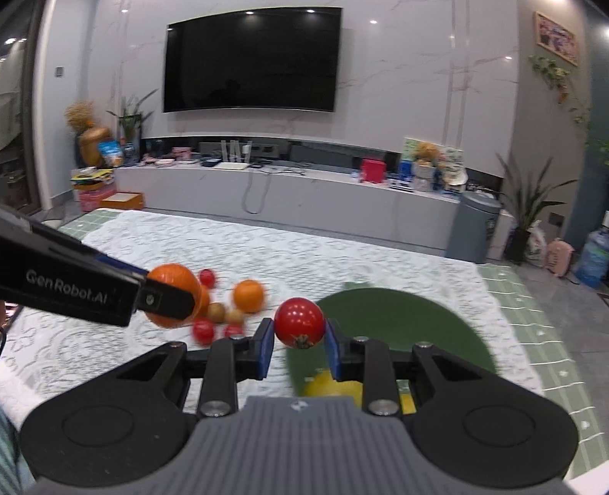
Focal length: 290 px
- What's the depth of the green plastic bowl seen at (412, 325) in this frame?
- 0.30 meters
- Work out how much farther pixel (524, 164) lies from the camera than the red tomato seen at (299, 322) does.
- 1.33 meters
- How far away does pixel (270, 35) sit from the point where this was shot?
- 1.41 meters
